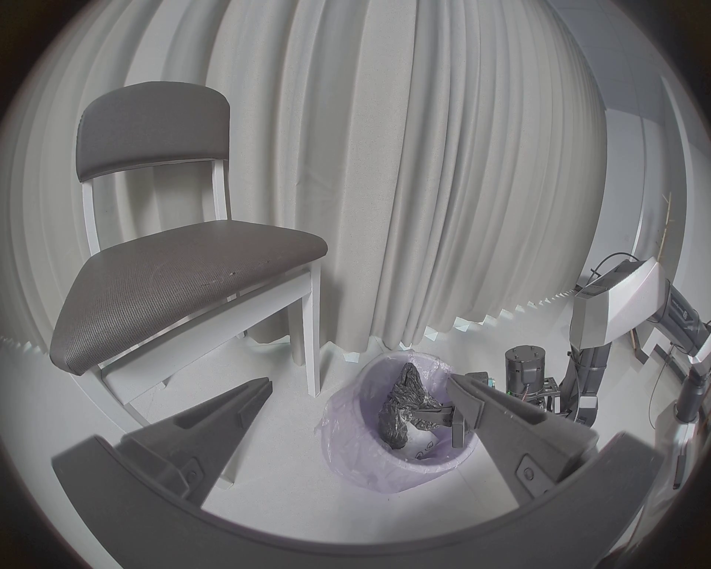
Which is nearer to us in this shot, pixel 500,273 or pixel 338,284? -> pixel 338,284
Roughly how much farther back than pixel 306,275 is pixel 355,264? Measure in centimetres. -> 21.3
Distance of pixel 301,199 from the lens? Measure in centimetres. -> 37.0
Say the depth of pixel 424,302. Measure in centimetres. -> 62.8
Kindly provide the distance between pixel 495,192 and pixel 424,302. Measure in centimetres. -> 48.3
